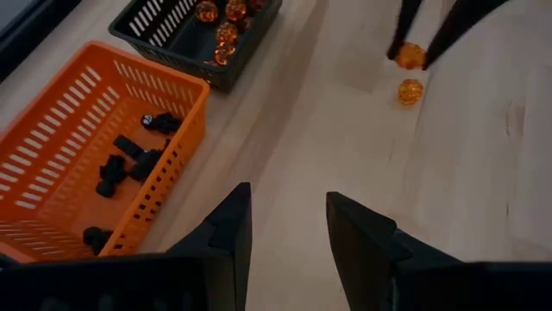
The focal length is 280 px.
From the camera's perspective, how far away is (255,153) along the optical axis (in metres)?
0.25

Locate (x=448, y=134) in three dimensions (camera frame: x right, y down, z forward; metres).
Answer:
(0.157, -0.022, 0.254)

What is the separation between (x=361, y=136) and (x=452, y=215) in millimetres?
97

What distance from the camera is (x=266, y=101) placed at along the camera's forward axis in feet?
0.88

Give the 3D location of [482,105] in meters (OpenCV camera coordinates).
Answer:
(0.197, -0.050, 0.266)

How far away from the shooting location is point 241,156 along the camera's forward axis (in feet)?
0.81

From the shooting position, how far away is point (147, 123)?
0.795 feet

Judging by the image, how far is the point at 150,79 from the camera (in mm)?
228

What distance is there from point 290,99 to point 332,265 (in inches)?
5.97

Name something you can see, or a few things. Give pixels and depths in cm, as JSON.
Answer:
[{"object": "orange basket", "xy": [52, 164], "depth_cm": 22.0}, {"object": "black basket", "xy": [172, 39], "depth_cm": 29.2}]

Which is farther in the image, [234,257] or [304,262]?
[304,262]

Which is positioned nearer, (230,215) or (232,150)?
(230,215)

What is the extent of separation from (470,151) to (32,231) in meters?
0.35

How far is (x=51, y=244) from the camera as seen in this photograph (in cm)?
18.6

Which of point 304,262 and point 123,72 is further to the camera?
point 123,72

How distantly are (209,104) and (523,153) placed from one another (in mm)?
290

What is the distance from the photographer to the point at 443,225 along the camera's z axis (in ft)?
0.73

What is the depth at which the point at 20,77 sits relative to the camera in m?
0.28
